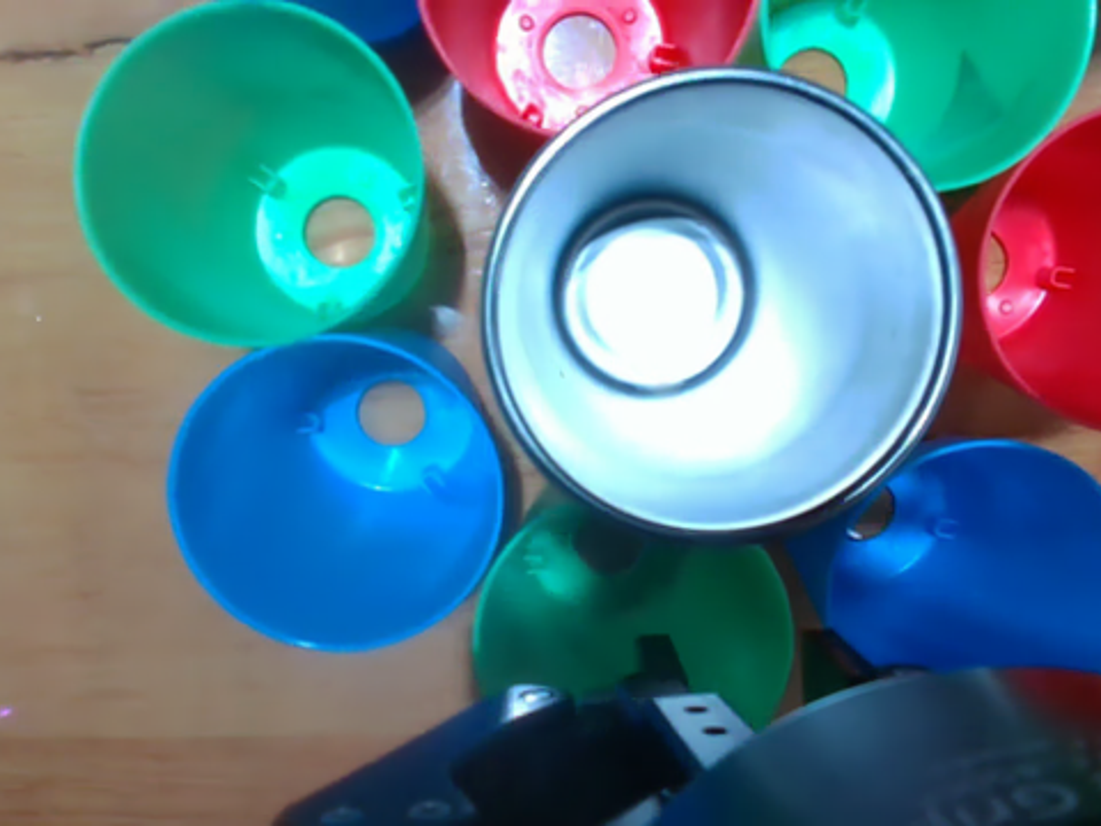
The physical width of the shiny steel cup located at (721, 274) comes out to 91 millimeters.
